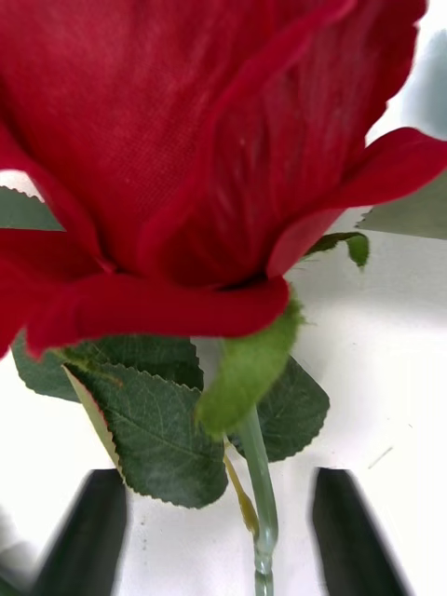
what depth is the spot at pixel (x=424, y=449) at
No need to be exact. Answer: Maybe 13 cm.
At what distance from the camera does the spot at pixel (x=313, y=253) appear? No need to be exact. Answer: Depth: 11 cm.
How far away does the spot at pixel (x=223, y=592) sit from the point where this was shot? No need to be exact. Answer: 13 cm, roughly.
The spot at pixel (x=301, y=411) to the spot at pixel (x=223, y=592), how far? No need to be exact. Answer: They're about 8 cm apart.
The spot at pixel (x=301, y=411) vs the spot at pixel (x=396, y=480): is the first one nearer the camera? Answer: yes
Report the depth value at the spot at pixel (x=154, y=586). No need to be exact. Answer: The spot at pixel (x=154, y=586) sits about 12 cm away.
